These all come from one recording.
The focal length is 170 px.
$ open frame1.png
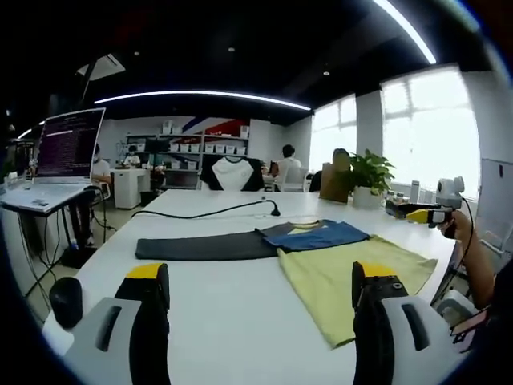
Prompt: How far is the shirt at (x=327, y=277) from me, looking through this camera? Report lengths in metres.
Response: 0.26 m

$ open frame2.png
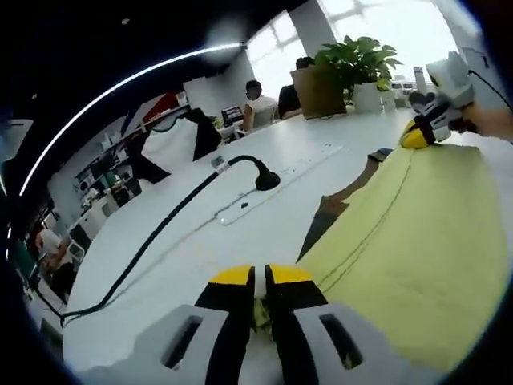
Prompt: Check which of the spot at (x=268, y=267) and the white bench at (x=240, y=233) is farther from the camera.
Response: the white bench at (x=240, y=233)

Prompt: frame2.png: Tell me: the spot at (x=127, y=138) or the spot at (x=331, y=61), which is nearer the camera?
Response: the spot at (x=331, y=61)

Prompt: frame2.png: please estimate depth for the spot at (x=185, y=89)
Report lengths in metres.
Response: 3.88 m

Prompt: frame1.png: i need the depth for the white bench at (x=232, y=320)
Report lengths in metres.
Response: 0.16 m

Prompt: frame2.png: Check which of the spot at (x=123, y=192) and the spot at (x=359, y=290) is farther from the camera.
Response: the spot at (x=123, y=192)

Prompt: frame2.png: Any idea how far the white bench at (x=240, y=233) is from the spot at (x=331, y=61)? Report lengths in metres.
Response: 0.76 m

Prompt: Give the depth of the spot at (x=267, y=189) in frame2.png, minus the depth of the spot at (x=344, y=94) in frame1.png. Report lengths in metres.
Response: -2.70 m

